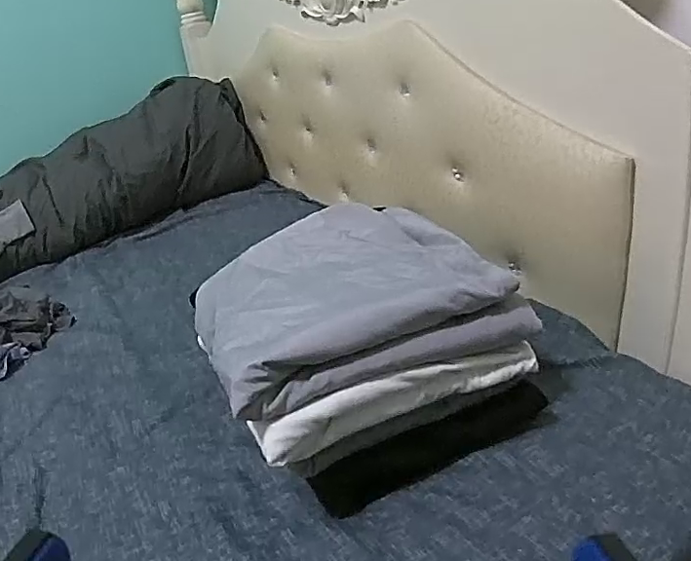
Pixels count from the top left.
Work out how far the point at x=233, y=190 is from the point at x=27, y=130. Measure in cm. Tell me briefly.

Estimated: 60 cm.

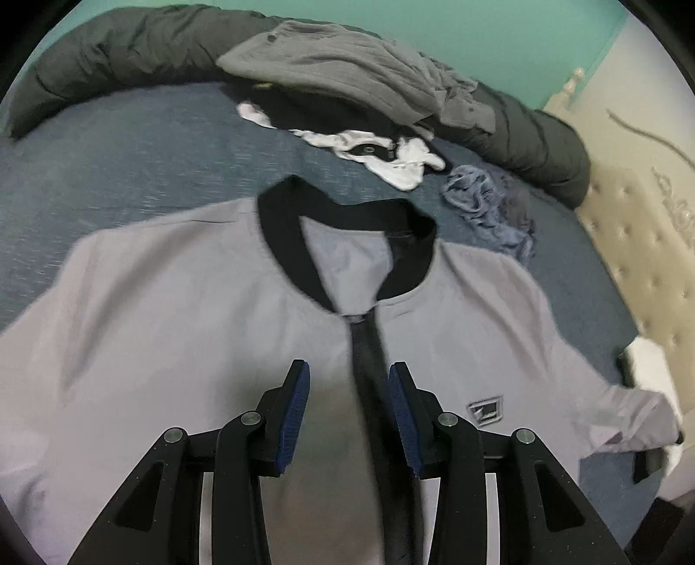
Work out how far the point at x=379, y=350 is from the point at x=322, y=483. Measure in cm. Tell me briefly.

Estimated: 10 cm.

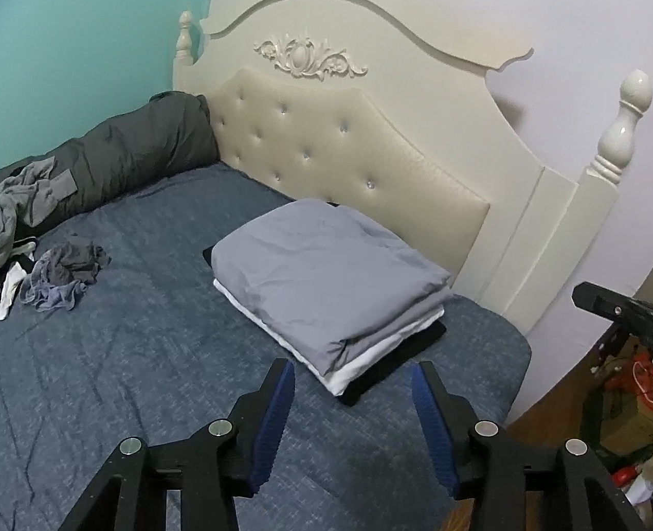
Work out how far the point at x=589, y=403 is from the point at x=411, y=483. Measure in cm. Tell me briefly.

Estimated: 122 cm.

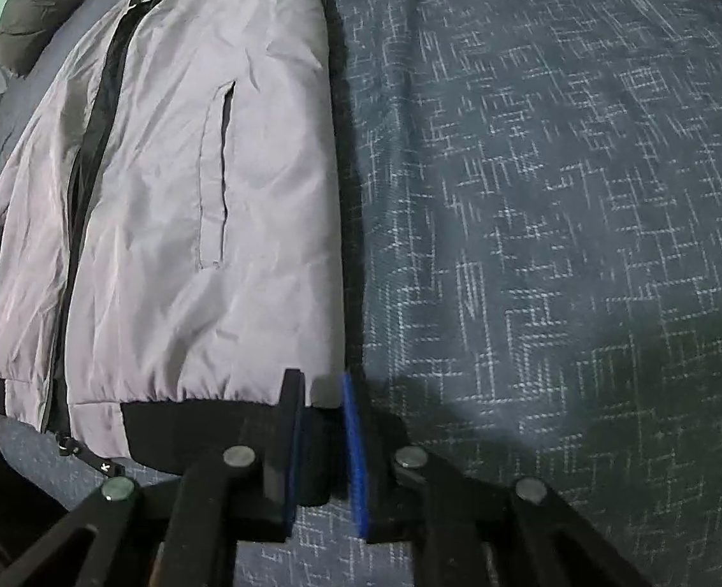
Work out how far the point at x=380, y=211 is from the point at x=506, y=509. Measure in cm. Tell me briefly.

Estimated: 13 cm.

